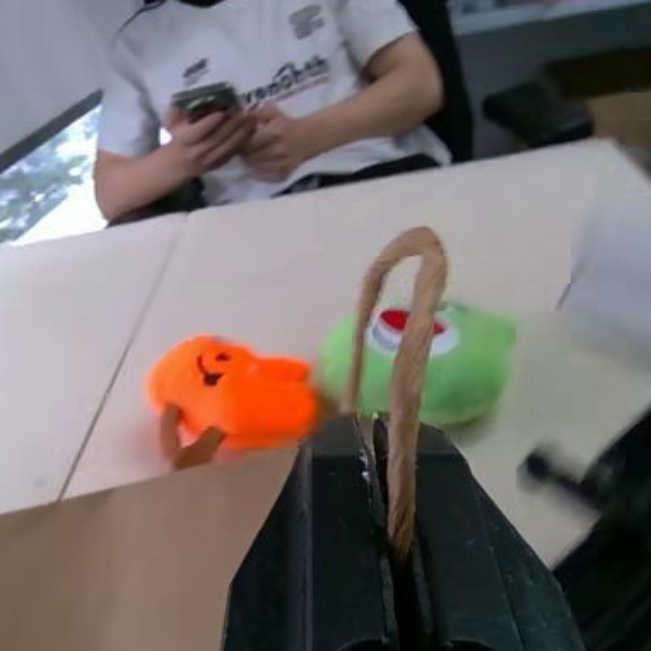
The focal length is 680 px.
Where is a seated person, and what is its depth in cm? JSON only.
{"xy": [263, 87], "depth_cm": 93.3}
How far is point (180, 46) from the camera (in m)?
0.954
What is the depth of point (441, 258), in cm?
7.2
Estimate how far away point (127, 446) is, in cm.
39.3
